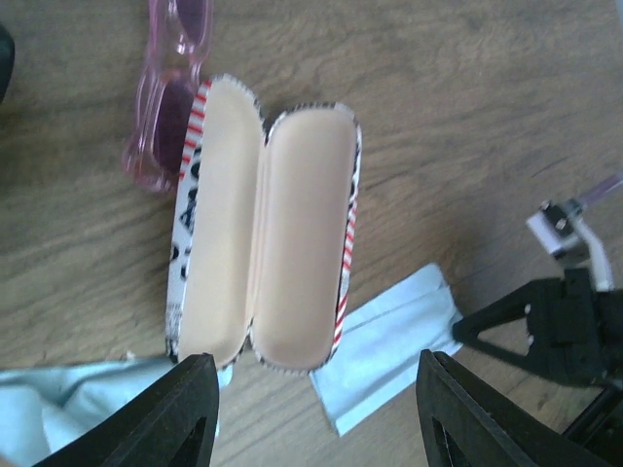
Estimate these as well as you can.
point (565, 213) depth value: 269 mm.
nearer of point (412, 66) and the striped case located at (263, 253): The striped case located at (263, 253).
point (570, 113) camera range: 402 mm.
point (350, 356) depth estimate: 272 mm.
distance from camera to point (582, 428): 381 mm.
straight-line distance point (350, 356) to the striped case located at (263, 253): 98 mm.
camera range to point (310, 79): 268 mm.
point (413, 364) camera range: 293 mm.
